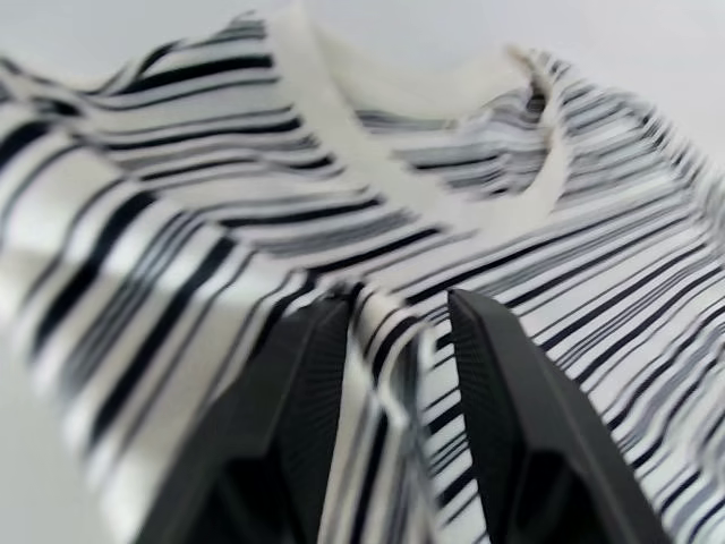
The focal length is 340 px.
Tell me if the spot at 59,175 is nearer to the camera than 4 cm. No.
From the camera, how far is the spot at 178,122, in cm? Approx. 12.0 cm.
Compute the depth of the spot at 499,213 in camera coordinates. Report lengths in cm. Approx. 16.4 cm.
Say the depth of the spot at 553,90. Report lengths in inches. Approx. 8.5 in.
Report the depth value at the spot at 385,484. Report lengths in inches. Approx. 4.0 in.
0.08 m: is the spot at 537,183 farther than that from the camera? Yes.
